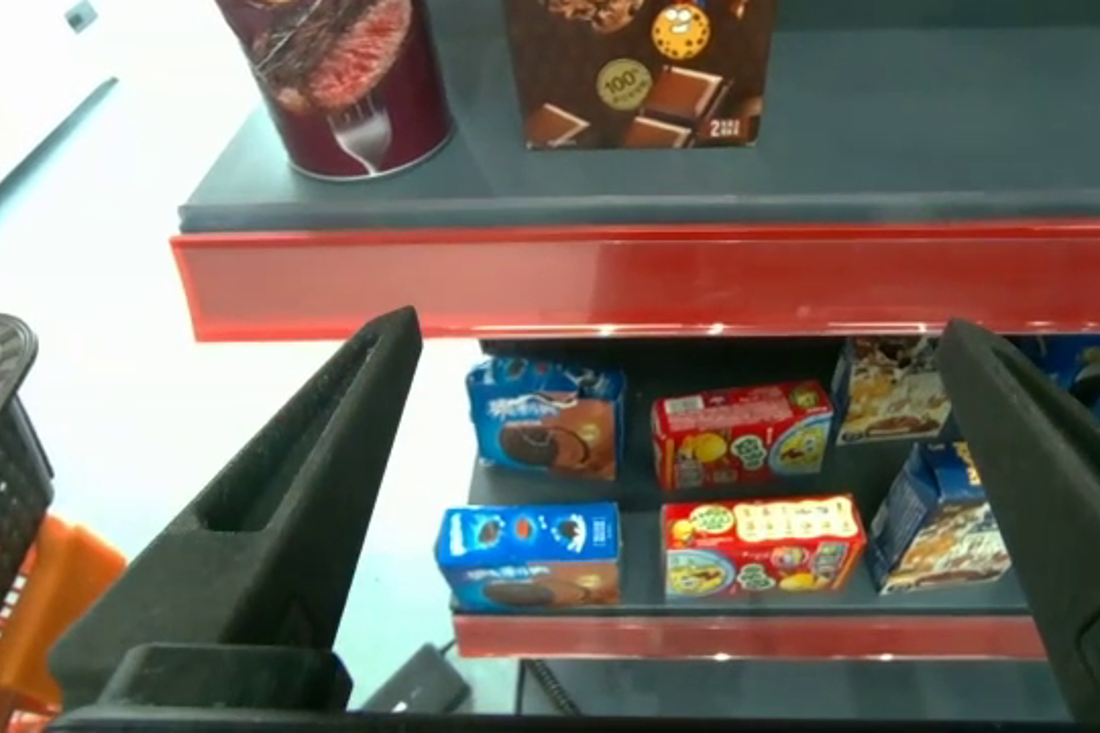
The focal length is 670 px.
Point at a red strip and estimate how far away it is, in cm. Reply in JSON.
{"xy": [728, 275], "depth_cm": 23.4}
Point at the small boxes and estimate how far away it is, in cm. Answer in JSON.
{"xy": [738, 440], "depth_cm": 56.9}
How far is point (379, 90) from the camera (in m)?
0.222
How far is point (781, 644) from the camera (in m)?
0.551
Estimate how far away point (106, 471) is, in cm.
127.8
